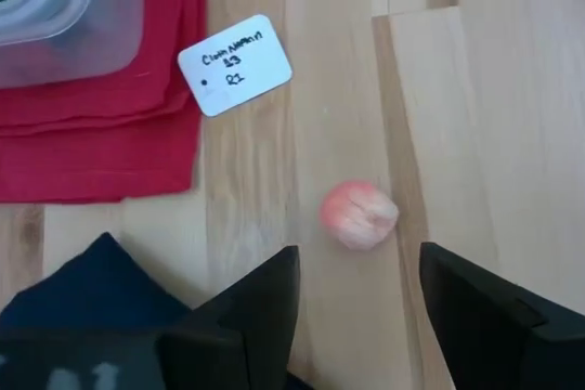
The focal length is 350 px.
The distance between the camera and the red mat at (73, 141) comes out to 18 centimeters.
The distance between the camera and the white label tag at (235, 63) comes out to 18 centimeters.
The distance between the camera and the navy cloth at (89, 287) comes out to 16 centimeters.
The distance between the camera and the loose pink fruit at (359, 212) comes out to 14 centimeters.
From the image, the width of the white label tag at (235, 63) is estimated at 5 centimeters.
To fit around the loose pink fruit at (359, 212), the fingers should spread 3 centimeters.
